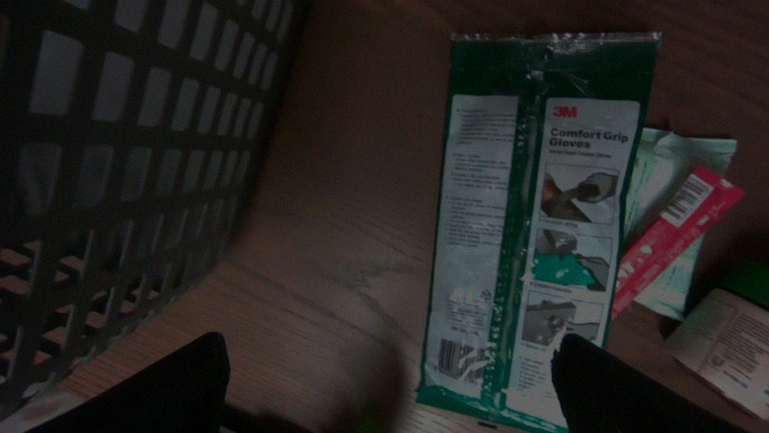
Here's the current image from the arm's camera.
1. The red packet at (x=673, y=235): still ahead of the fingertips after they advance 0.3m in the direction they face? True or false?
False
